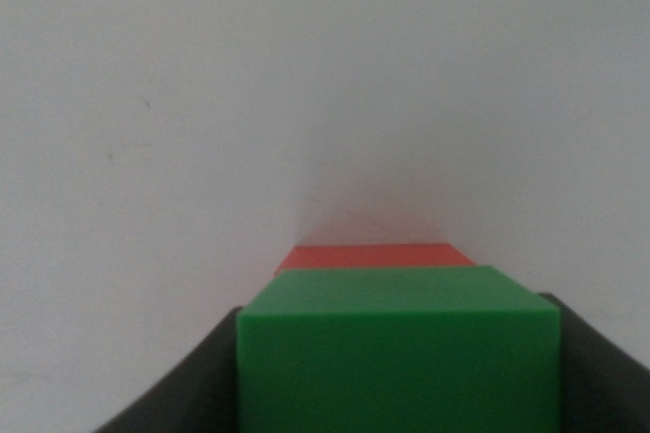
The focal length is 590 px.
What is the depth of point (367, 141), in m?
0.18
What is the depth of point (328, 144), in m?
0.18
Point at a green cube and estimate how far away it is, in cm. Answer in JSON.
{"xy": [386, 350], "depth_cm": 9.9}
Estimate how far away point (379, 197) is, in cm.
18.3
